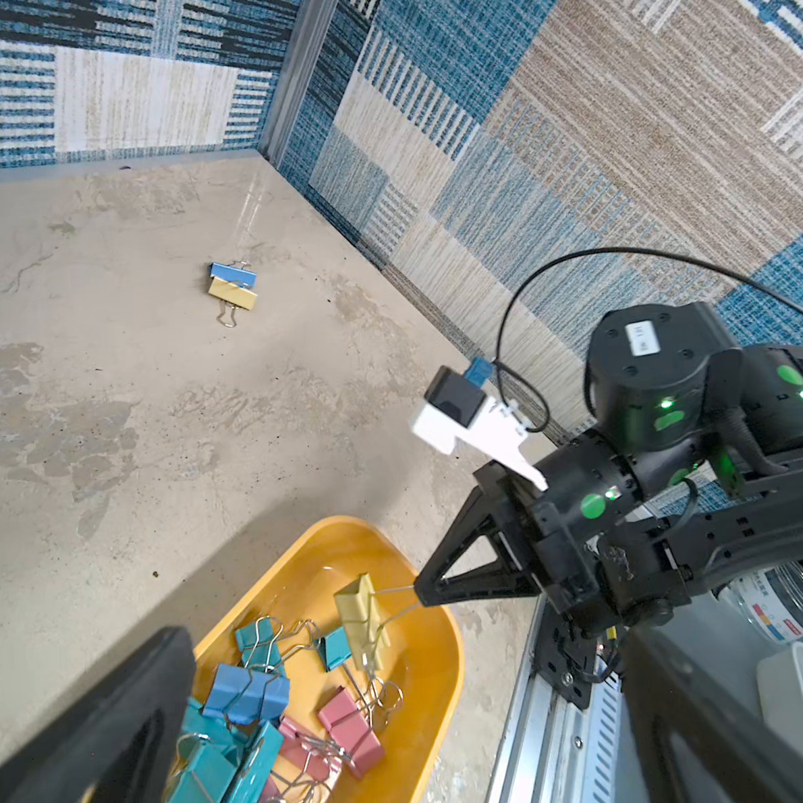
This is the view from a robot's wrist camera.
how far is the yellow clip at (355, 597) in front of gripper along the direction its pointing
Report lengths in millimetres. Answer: 179 mm
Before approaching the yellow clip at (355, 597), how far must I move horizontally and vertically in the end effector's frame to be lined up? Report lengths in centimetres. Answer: left by 4.4 cm and down by 19.8 cm
